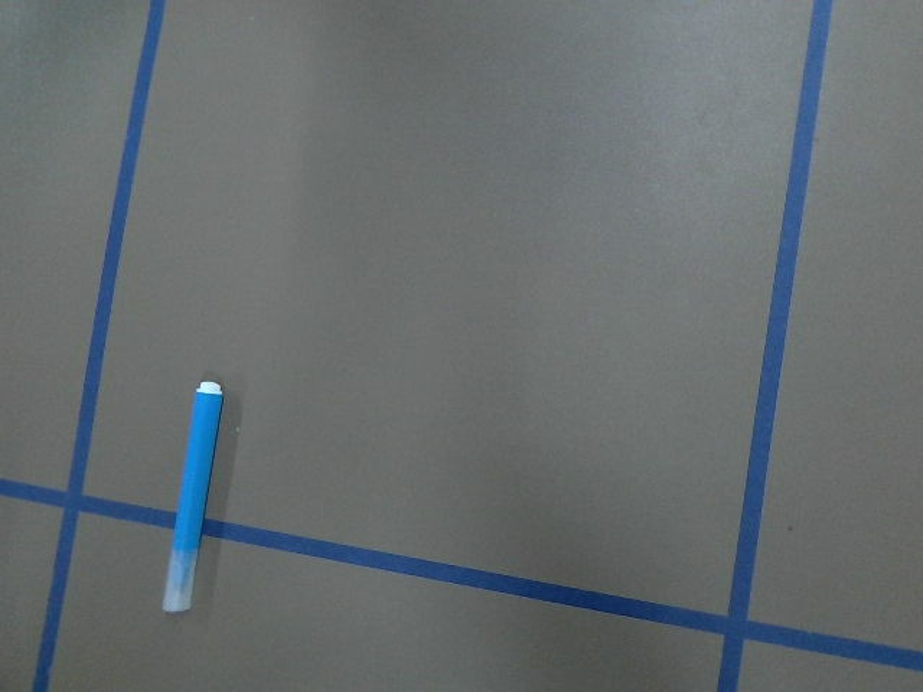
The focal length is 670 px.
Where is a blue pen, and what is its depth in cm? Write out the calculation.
Position in the image: (206, 407)
Edges: (175, 611), (211, 382)
Size in pixels = √((211 - 175)² + (611 - 382)²) = 232 px
Real size ≈ 13.6 cm
Distance = focal length × real size / size in pixels = 670 × 13.6 / 232 = 39.3 cm
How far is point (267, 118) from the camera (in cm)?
41.1
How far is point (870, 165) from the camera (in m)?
0.366
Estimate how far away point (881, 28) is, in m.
0.370
